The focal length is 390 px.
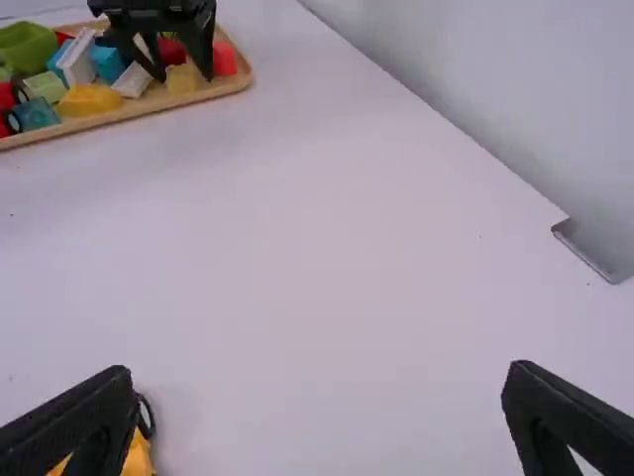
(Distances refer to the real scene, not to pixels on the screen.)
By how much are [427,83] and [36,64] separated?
473 millimetres

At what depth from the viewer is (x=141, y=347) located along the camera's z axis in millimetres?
264

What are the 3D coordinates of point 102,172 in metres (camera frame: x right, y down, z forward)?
(-0.211, -0.069, 0.378)

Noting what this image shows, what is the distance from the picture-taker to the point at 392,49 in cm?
51.6

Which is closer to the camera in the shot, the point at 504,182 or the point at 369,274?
the point at 369,274

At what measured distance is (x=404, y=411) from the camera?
0.24 m

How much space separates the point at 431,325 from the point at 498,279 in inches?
2.81

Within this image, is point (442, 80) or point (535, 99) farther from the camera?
point (442, 80)

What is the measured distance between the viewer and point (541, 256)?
312 mm

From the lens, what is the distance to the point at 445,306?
0.28 metres

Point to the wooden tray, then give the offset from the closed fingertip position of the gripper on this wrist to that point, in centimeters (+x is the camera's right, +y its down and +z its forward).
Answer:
(149,110), offset (-19.2, -18.4, 34.1)

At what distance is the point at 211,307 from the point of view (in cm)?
28.3

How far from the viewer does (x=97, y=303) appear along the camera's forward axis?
0.28 m

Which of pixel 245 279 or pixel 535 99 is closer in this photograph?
pixel 245 279

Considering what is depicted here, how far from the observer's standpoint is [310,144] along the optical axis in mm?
405

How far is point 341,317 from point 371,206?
0.12 m

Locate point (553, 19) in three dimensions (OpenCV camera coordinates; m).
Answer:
(0.195, -0.185, 0.319)

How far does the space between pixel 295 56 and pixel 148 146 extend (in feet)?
0.82
